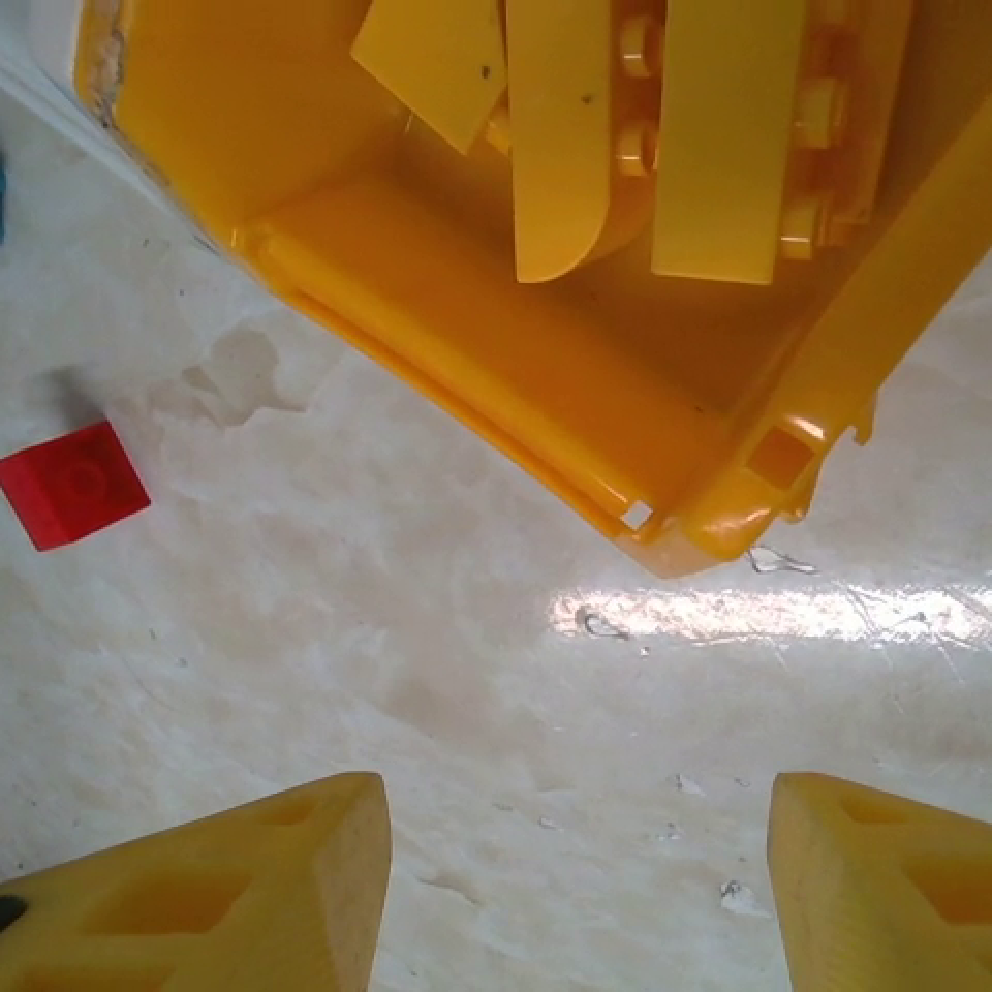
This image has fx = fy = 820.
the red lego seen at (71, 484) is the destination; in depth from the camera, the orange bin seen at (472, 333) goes farther
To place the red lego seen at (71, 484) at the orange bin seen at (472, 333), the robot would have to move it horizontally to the right in the image.
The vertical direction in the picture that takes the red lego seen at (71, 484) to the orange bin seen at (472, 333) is up.
